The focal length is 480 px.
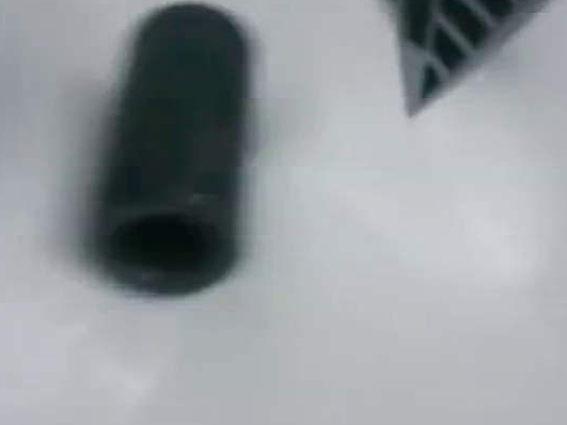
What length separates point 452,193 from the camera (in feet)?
0.460

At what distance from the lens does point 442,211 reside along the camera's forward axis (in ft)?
0.476

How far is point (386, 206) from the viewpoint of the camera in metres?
0.148

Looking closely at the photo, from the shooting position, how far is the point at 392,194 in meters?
0.145

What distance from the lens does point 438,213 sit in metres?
0.145

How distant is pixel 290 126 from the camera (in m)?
0.138

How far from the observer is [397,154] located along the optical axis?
136mm

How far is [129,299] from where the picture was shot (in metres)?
0.211

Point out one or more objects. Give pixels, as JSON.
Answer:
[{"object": "black sleeve", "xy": [173, 147]}]
